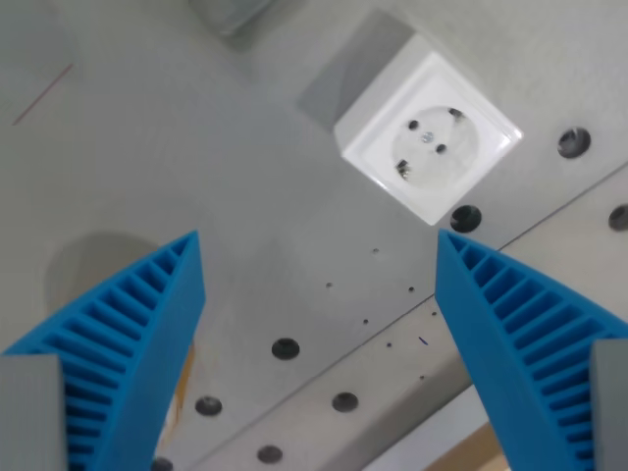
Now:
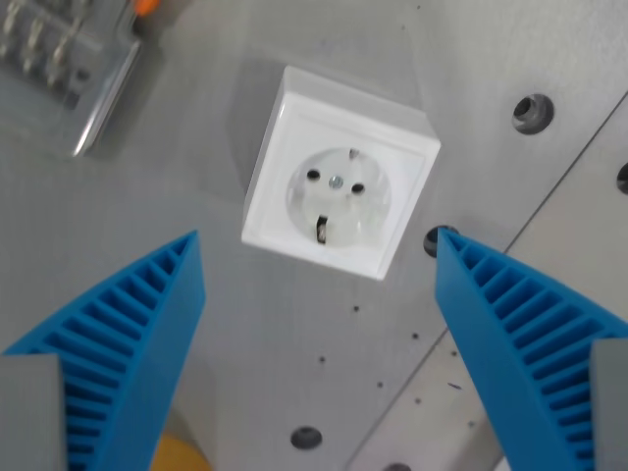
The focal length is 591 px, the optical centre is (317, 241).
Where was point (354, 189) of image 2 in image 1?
[438, 148]
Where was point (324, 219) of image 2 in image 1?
[406, 163]
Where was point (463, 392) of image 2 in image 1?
[427, 347]
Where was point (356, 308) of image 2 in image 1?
[376, 251]
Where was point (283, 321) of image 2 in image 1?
[313, 241]
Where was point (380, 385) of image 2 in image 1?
[365, 322]
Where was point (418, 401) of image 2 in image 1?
[389, 345]
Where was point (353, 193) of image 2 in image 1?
[436, 151]
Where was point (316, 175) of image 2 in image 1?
[415, 125]
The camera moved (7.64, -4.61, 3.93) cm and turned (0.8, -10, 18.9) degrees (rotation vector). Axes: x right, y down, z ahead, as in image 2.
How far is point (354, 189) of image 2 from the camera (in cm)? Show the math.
Match in image 1: (438, 148)
Lens distortion: small
With the camera's turn undone = (438, 148) rotated by (-0.8, 10, -18.9) degrees = (510, 99)
Disparity in x = 510 - 354 = 156 px
Pixels from centre = 510 - 317 = 193 px
Depth = (focal length * move right - pixels from centre * move ahead) / disparity = (591 * 7.64 - 193 * 3.93) / 156 = (4515.24 - 758.49) / 156 = 3756.75 / 156 = 24.1 cm
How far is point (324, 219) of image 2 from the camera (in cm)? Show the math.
Match in image 1: (406, 163)
Lens distortion: small
With the camera's turn undone = (406, 163) rotated by (-0.8, 10, -18.9) degrees = (483, 126)
Disparity in x = 483 - 324 = 159 px
Pixels from centre = 483 - 317 = 166 px
Depth = (focal length * move right - pixels from centre * move ahead) / disparity = (591 * 7.64 - 166 * 3.93) / 159 = (4515.24 - 652.38) / 159 = 3862.86 / 159 = 24.3 cm
